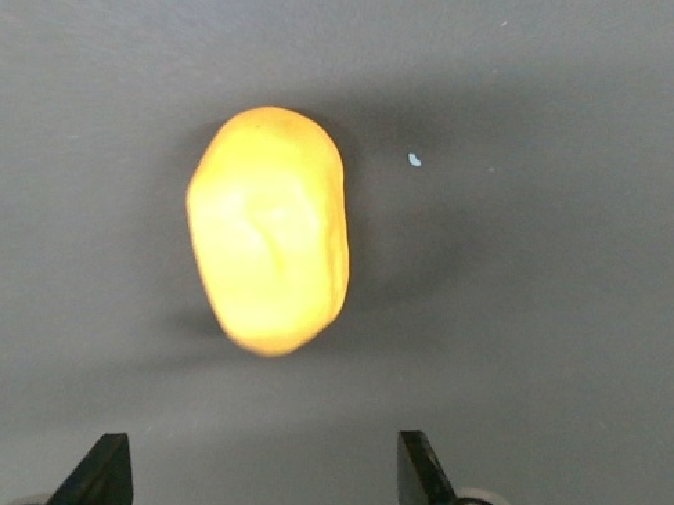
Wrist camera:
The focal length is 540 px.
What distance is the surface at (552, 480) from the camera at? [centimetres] Approx. 31 cm.
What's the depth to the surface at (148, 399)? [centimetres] Approx. 26 cm.
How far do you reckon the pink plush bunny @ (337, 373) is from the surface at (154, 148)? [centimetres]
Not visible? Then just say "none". none
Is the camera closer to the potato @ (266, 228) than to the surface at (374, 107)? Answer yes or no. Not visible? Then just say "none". Yes.
